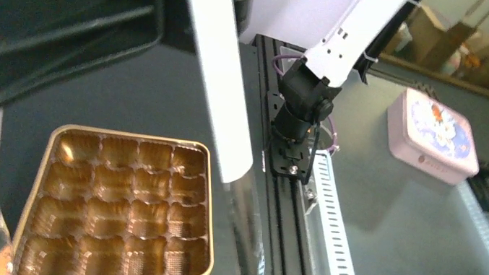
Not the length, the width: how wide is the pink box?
8.3in
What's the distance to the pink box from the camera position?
26.7in
